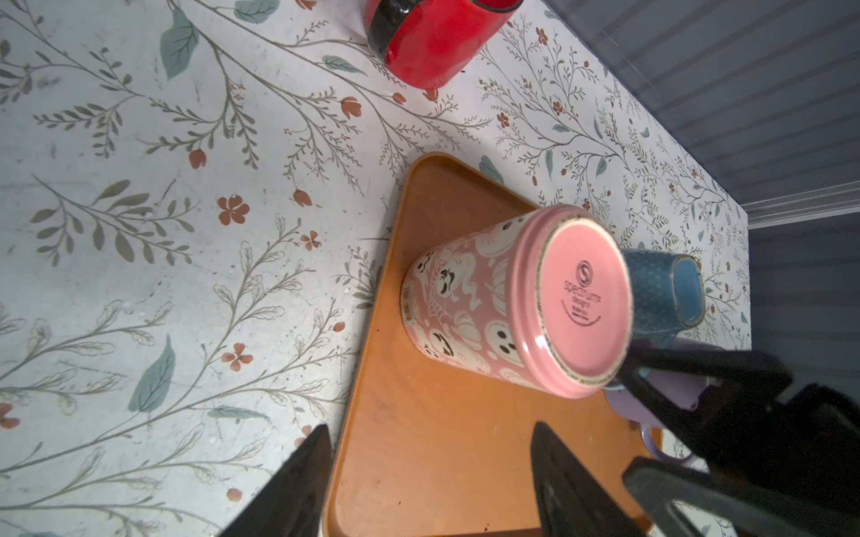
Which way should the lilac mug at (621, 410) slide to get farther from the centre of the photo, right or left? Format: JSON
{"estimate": "right"}
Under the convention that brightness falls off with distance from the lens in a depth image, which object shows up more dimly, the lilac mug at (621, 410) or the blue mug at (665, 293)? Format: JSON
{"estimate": "the lilac mug"}
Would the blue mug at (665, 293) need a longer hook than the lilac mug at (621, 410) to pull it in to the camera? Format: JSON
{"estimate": "no"}
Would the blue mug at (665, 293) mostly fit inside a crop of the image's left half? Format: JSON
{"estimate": "no"}
